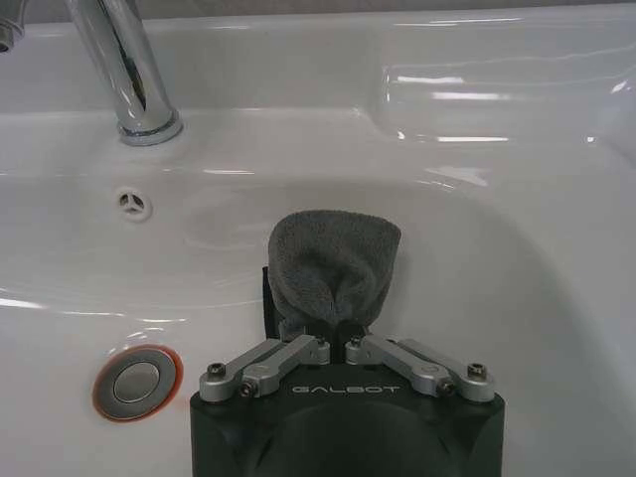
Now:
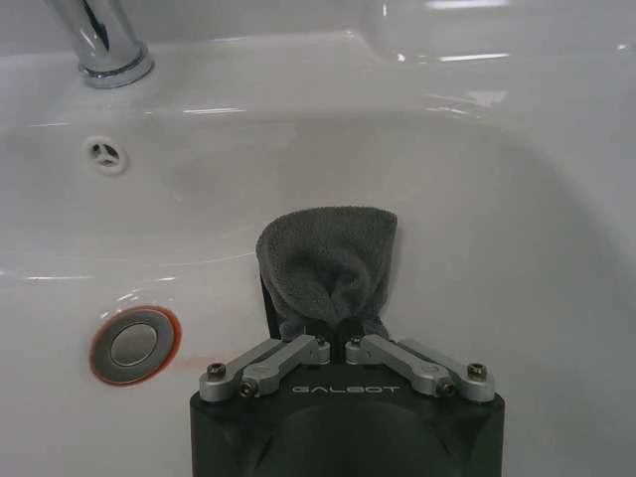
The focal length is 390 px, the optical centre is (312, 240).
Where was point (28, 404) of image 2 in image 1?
[28, 436]
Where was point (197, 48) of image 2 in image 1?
[222, 114]
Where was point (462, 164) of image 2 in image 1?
[451, 233]
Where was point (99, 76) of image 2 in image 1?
[134, 135]
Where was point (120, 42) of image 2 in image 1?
[156, 106]
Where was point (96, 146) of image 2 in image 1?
[125, 196]
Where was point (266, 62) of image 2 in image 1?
[282, 131]
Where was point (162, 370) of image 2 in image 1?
[161, 409]
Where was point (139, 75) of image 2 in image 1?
[169, 136]
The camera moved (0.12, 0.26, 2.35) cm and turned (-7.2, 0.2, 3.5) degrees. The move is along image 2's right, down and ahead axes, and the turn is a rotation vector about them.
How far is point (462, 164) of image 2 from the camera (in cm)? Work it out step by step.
Match in image 1: (451, 233)
Lens distortion: small
Without the rotation = (451, 233) rotated by (7.2, -0.2, -3.5) degrees = (449, 175)
Shift in x = 449 - 462 = -13 px
Pixels from centre = 449 - 312 = 137 px
Depth = (focal length * move right - pixels from centre * move ahead) / shift = (390 * 0.12 - 137 * 2.35) / (-13) = (46.8 - 321.95) / (-13) = -275.15 / (-13) = 21.2 cm
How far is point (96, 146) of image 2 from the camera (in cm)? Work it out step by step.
Match in image 1: (125, 196)
Lens distortion: small
Without the rotation = (125, 196) rotated by (7.2, -0.2, -3.5) degrees = (116, 157)
Shift in x = 116 - 96 = 20 px
Pixels from centre = 116 - 312 = -196 px
Depth = (focal length * move right - pixels from centre * move ahead) / shift = (390 * 0.12 - (-196) * 2.35) / 20 = (46.8 - (-460.6)) / 20 = 507.4 / 20 = 25.4 cm
